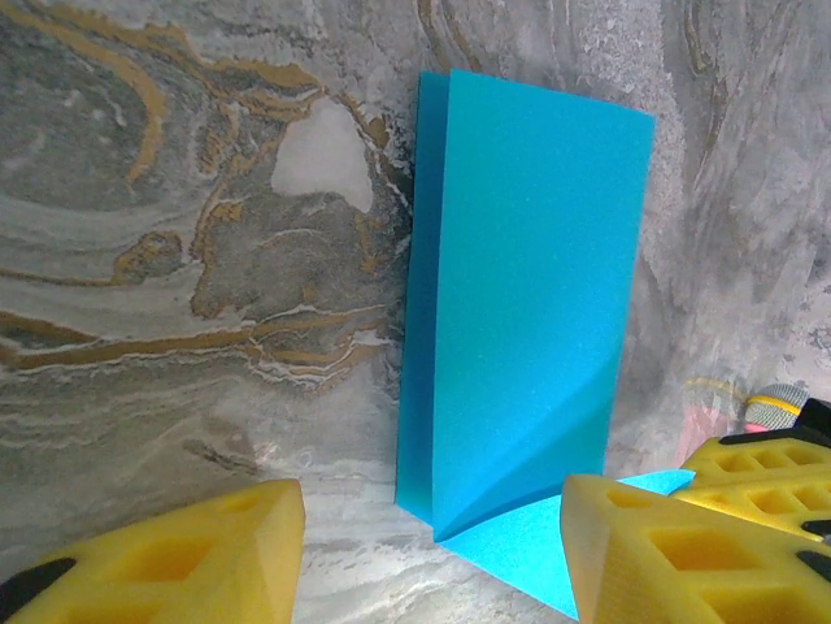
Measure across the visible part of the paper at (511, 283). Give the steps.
Actual size: about 11.9 cm
Endpoints: (473, 561), (539, 88)
Size in pixels = sqrt((539 - 473)^2 + (561 - 88)^2) = 478 px
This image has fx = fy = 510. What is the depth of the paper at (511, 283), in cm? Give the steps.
Distance from the camera = focal length * actual size / size in pixels = 510 * 11.9 / 478 = 12.7 cm
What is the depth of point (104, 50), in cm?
6.3
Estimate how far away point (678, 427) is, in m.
0.300
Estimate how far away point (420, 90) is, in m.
0.099
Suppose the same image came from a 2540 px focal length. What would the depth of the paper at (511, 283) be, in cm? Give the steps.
Distance from the camera = focal length * actual size / size in pixels = 2540 * 11.9 / 478 = 63.2 cm
